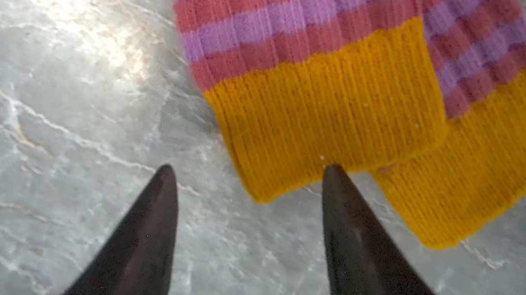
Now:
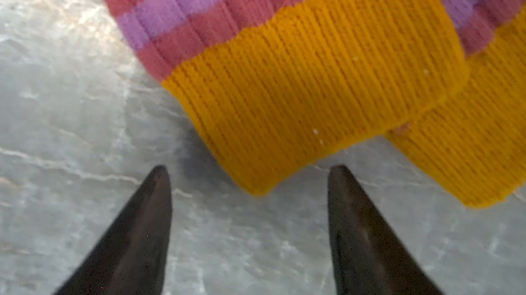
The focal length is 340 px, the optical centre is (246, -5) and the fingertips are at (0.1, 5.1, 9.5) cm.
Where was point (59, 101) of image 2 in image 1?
[109, 90]
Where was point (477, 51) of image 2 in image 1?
[454, 118]
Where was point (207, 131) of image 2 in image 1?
[232, 140]
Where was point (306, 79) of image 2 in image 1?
[323, 114]
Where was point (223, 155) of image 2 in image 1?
[240, 163]
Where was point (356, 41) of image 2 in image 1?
[368, 91]
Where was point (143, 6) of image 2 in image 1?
[207, 28]
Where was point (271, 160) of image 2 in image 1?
[280, 175]
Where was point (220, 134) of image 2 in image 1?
[243, 144]
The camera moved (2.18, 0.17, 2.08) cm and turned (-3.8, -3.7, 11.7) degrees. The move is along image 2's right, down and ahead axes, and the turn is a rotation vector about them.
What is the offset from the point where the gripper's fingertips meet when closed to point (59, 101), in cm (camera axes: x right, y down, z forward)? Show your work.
In image 1: (109, 90)
Lens distortion: small
With the camera's turn undone = (109, 90) rotated by (3.8, 3.7, -11.7) degrees = (155, 87)
Shift in x = 155 - 59 = 96 px
Pixels from centre = 155 - 246 = -91 px
Depth = (focal length * move right - pixels from centre * move ahead) / shift = (340 * 2.18 - (-91) * 2.08) / 96 = (741.2 - (-189.28)) / 96 = 930.48 / 96 = 9.7 cm
Right of the camera: about -5.4 cm
Down from the camera: about 2.8 cm
From the fingertips = (right, down, depth) - fingertips = (-5.4, 2.8, 9.7) - (0.1, 5.1, 9.5) = (-5.5, -2.3, 0.2) cm
Between the fingers? no
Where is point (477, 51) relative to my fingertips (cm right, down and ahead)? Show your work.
In image 1: (454, 118)
Lens distortion: small, but non-square pixels can throw off triangulation
Depth: about 9.1 cm
Right of the camera = (x - centre x) * depth / focal length = (477 - 246) * 9.1 / 340 = 6.2 cm
Down from the camera = (y - centre y) * depth / focal length = (51 - (-5)) * 9.1 / 340 = 1.5 cm
From the fingertips = (right, down, depth) - fingertips = (6.2, 1.5, 9.1) - (0.1, 5.1, 9.5) = (6.1, -3.6, -0.4) cm
Between the fingers? no
